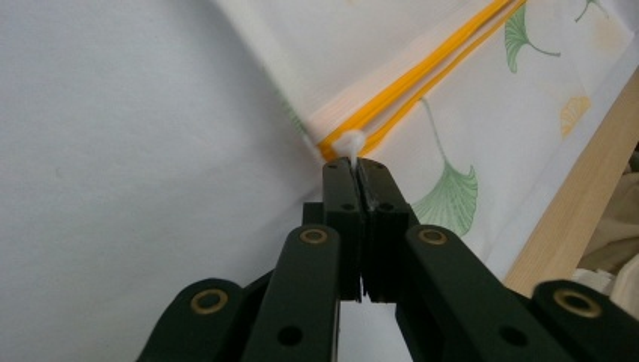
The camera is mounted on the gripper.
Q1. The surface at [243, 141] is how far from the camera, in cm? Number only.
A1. 11.4

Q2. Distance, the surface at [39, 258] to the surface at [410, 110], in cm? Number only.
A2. 16.0

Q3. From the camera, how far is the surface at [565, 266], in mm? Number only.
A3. 222

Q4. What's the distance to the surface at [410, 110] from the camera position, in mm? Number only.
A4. 170

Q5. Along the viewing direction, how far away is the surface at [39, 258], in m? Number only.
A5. 0.093

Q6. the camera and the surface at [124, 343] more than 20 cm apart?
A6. No.

